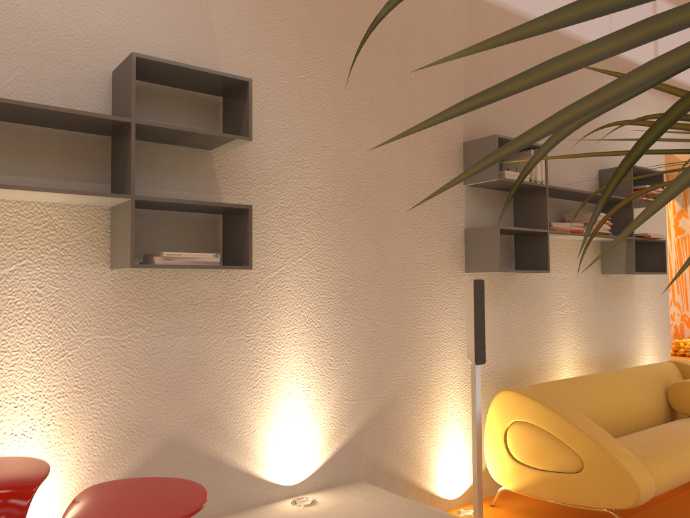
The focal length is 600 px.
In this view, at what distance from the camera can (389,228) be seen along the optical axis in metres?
3.23

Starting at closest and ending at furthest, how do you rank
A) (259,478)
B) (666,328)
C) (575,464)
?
1. (259,478)
2. (575,464)
3. (666,328)

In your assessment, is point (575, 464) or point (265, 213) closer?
point (265, 213)

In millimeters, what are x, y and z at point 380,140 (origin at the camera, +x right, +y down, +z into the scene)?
(190, -636, 3215)

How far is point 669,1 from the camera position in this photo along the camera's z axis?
210 inches

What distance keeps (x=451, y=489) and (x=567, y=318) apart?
1524mm

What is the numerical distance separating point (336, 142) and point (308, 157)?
20 centimetres

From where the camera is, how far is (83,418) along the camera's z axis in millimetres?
2265

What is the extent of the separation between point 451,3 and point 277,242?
6.30ft

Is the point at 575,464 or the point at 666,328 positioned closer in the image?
the point at 575,464

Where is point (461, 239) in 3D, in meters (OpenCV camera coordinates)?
(0.69, -0.11, 3.57)

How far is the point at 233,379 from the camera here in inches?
104

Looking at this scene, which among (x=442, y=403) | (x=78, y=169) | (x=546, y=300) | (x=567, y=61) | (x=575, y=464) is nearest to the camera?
(x=567, y=61)

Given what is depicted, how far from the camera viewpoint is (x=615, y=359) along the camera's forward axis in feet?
14.9

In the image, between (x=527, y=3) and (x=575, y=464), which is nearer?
(x=575, y=464)

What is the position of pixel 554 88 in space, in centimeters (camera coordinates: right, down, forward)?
(148, -121, 422)

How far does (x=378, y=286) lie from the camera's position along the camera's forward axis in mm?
3166

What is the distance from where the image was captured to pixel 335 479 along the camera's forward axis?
2.95m

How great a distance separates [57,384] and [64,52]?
1254mm

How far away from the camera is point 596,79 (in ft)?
14.9

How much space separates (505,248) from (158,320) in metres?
2.27

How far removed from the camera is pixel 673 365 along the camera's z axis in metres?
4.40

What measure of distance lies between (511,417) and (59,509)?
7.38ft
